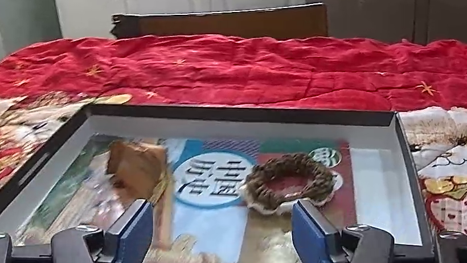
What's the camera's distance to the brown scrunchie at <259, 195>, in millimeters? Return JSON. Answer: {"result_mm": 315}
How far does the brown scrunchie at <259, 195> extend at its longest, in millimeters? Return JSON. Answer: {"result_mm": 73}
